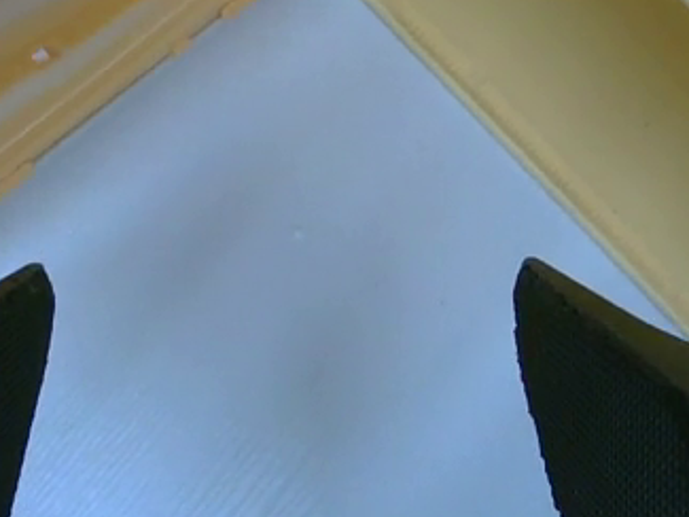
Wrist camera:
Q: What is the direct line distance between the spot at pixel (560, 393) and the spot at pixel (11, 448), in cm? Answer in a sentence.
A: The estimated distance from the spot at pixel (11, 448) to the spot at pixel (560, 393) is 8.4 cm.
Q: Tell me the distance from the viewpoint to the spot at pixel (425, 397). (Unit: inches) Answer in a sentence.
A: The spot at pixel (425, 397) appears at a camera distance of 15.9 in.
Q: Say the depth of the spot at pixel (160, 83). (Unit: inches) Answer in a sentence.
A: The spot at pixel (160, 83) sits 14.2 in from the camera.
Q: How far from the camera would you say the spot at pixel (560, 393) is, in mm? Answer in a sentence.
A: Along the camera's viewing axis, the spot at pixel (560, 393) is 128 mm out.
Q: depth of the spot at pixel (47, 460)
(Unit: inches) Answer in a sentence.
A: The spot at pixel (47, 460) appears at a camera distance of 13.7 in.
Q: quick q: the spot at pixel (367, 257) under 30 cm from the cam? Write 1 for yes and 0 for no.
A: 0
